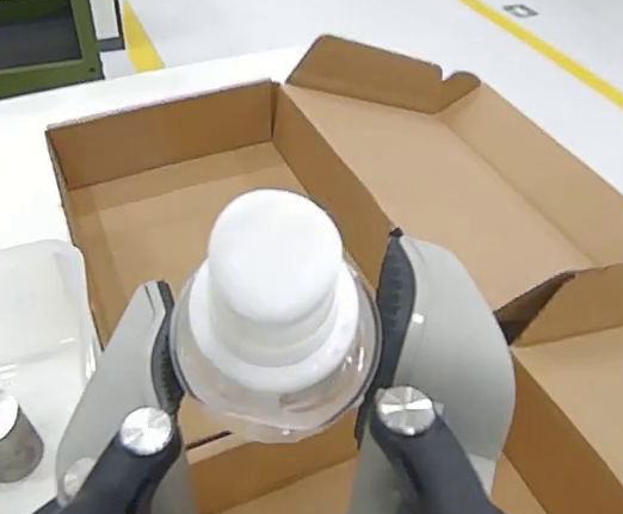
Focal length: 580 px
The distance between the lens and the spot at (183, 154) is 54.3 cm.
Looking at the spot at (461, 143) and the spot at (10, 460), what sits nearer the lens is the spot at (10, 460).
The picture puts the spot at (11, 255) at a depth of 33.4 cm.
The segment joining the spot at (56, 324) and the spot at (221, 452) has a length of 16.8 cm.
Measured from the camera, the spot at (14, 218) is 49.5 cm away.
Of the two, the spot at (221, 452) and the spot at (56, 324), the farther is the spot at (56, 324).
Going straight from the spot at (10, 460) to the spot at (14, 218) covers 24.9 cm.
